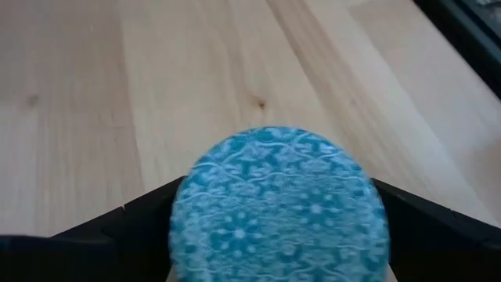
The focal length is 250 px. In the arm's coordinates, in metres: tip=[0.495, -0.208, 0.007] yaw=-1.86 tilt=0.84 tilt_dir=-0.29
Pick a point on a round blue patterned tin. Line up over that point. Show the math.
Round blue patterned tin: pixel (279, 205)
Going straight down, the gripper lands at: (276, 187)
Error right in the picture: about -0.001 m
Error up in the picture: about -0.016 m
Picture right, in the arm's axes = (cos(yaw), sin(yaw)) = (cos(-1.86), sin(-1.86)) = (-0.285, -0.958)
Picture up, in the arm's axes = (-sin(yaw), cos(yaw)) = (0.958, -0.285)
Move = error right * picture right + error up * picture up = -0.001 * (-0.285, -0.958) + (-0.016) * (0.958, -0.285) = (-0.015, 0.006) m
New position = tip + move = (0.495, -0.208) + (-0.015, 0.006) = (0.480, -0.202) m
Length of the move = sqrt((-0.015)^2 + 0.006^2) = 0.016 m
Already lined up (within 0.02 m)? 0.016 < 0.02, so yes
